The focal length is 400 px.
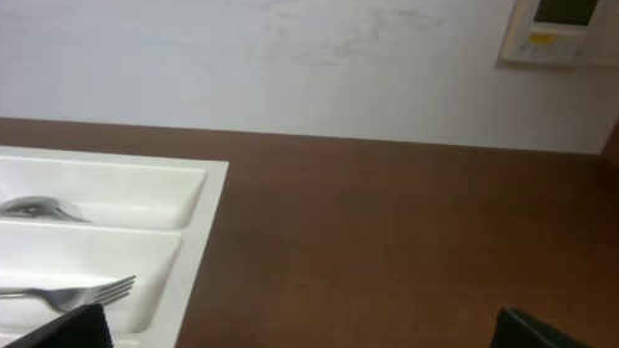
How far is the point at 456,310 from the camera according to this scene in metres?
0.337

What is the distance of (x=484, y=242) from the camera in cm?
42.9

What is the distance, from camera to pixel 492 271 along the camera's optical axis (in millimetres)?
387

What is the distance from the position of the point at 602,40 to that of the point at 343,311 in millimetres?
557

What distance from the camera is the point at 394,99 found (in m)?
0.614

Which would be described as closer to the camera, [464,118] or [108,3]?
[108,3]

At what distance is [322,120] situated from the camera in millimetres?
624

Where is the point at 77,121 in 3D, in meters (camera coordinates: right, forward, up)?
(-0.350, 0.592, 0.079)

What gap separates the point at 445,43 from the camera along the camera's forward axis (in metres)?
0.578

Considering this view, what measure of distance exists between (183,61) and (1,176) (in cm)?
27.3

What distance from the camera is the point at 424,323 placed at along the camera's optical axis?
1.051ft

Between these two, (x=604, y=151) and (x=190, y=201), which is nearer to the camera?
(x=190, y=201)

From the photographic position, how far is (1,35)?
0.531 m

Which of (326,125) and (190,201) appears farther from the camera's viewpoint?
(326,125)

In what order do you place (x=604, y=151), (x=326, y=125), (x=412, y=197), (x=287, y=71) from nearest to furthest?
(x=412, y=197) < (x=287, y=71) < (x=326, y=125) < (x=604, y=151)

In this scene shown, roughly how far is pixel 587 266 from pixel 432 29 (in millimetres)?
352

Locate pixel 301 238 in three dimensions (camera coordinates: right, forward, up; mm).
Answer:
(-8, 401, -64)

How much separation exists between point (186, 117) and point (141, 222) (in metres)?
0.249

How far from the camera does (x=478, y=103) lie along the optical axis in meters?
0.624

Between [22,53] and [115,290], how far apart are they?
42.8 centimetres

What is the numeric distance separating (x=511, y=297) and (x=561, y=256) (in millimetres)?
104

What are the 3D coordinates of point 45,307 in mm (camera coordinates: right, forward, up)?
(-197, 290, -100)

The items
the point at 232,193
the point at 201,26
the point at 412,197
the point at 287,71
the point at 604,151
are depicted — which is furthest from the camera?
the point at 604,151
